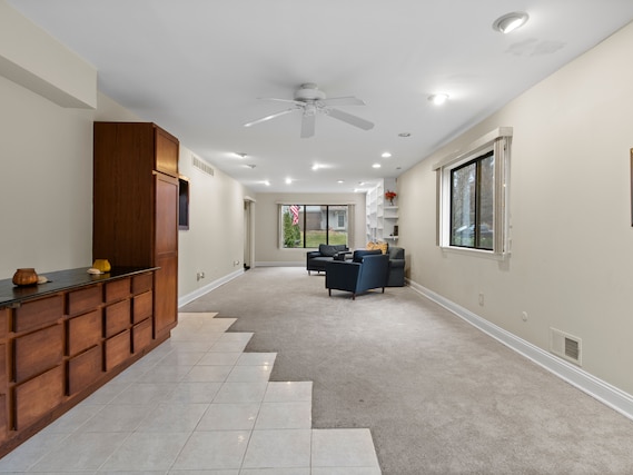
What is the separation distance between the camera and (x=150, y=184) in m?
3.47

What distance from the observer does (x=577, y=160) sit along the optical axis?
273 centimetres

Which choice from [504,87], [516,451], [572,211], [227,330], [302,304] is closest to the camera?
[516,451]

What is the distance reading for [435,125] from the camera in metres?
4.55

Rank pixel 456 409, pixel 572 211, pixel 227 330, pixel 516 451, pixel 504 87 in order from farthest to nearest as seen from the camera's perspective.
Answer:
pixel 227 330 → pixel 504 87 → pixel 572 211 → pixel 456 409 → pixel 516 451

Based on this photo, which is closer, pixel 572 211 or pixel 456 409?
pixel 456 409

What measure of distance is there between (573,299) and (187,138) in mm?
4990

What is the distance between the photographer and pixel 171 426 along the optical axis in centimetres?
219

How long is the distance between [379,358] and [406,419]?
110 cm

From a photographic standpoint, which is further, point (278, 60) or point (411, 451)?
point (278, 60)

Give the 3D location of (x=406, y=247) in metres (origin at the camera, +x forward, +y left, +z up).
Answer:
(7.79, -1.96, -0.22)

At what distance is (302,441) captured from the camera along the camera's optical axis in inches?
79.3

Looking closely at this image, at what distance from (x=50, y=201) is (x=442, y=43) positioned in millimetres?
3250

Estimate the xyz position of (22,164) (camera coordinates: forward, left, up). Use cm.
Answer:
(268, 212, 53)

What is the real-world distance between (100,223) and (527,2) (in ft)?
12.4

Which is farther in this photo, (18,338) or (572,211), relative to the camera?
(572,211)

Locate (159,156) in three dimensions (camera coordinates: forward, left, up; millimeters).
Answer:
(3579, 1527, 793)

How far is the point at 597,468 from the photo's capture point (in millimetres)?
1737

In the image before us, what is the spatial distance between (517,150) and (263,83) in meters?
2.55

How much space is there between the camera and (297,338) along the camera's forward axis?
394 cm

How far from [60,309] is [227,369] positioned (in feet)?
4.38

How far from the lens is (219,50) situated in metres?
2.72

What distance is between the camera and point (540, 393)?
2.57 metres
